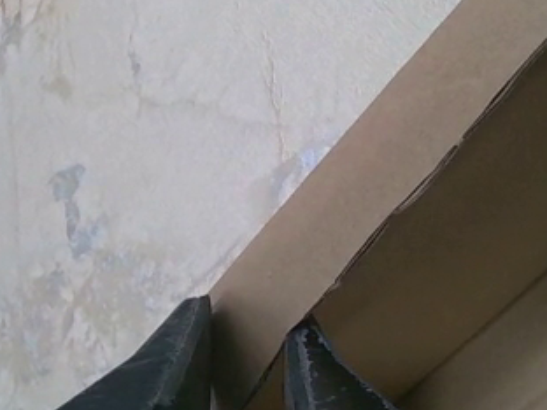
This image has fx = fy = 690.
Which lies at a shorter distance from the camera: pixel (x=221, y=325) or pixel (x=377, y=35)?
A) pixel (x=377, y=35) B) pixel (x=221, y=325)
Answer:
B
Find the distance between pixel (x=332, y=211) and the camera.
A) 13 cm B) 19 cm C) 9 cm
Answer:
A
Give me the depth of pixel (x=256, y=300).
A) 8 cm B) 14 cm C) 5 cm D) 3 cm
Answer:
B
Of the two, pixel (x=216, y=223) and pixel (x=453, y=181), which is closest to the camera?
A) pixel (x=216, y=223) B) pixel (x=453, y=181)
Answer:
B
